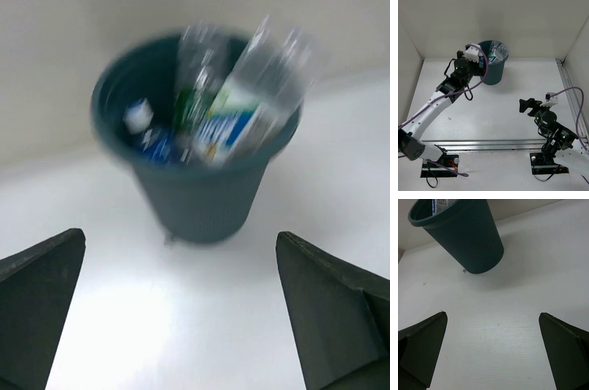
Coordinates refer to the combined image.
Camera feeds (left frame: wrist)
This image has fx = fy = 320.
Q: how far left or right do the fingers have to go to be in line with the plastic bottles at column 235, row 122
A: 4.7 cm right
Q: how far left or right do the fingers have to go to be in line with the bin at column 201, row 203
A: 1.8 cm right
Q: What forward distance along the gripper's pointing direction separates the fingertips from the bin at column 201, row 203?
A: 14.8 cm
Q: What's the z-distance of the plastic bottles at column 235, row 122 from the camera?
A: 29.5 cm
